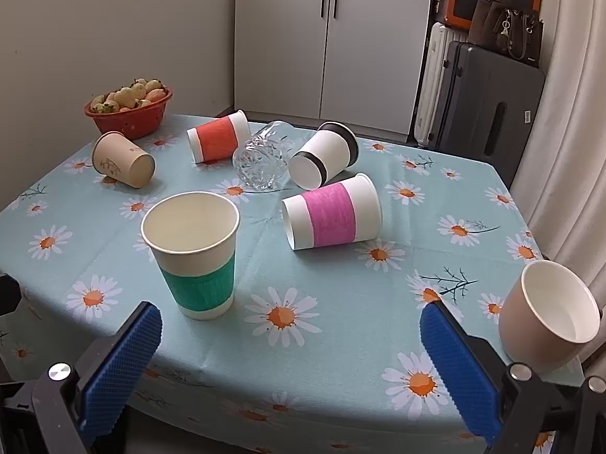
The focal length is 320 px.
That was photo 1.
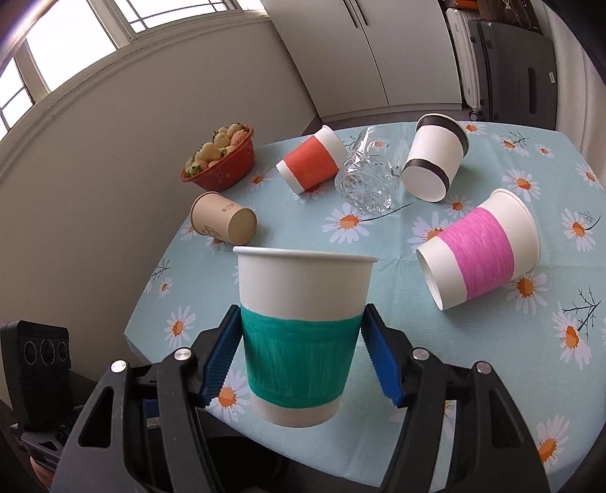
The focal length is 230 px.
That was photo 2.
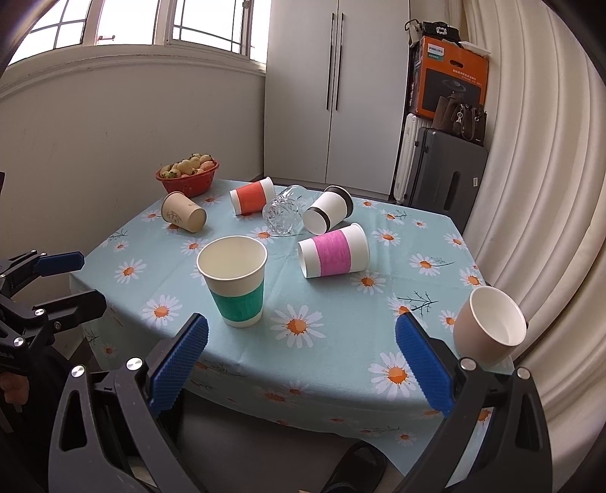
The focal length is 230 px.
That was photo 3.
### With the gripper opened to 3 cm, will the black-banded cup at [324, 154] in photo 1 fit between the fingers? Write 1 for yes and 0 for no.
0

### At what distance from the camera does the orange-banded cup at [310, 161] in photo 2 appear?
I'd estimate 29.2 cm.

